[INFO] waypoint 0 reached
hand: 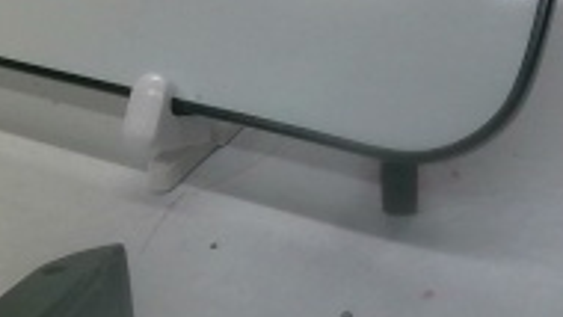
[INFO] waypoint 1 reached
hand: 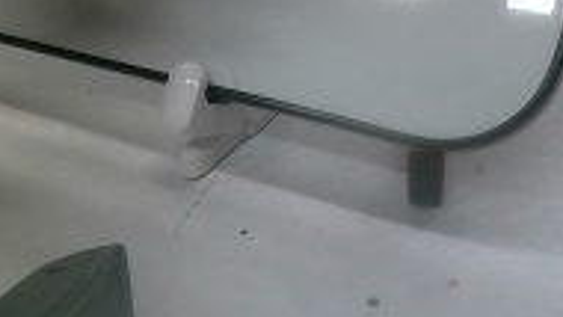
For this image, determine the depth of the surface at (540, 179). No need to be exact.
In this image, the depth of the surface at (540, 179) is roughly 19cm.
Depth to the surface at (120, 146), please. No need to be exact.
The photo places the surface at (120, 146) at a depth of 23cm.
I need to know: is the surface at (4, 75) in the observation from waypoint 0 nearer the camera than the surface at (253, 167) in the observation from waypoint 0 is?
No.
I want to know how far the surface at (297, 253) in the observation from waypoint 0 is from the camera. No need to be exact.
The distance from the camera to the surface at (297, 253) in the observation from waypoint 0 is 18cm.
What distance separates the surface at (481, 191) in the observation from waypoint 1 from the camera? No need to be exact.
From where the picture was taken, the surface at (481, 191) in the observation from waypoint 1 is about 19cm away.
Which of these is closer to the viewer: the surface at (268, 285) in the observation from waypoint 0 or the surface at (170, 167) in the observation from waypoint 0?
Measured from the camera, the closer of the surface at (268, 285) in the observation from waypoint 0 and the surface at (170, 167) in the observation from waypoint 0 is the surface at (268, 285) in the observation from waypoint 0.
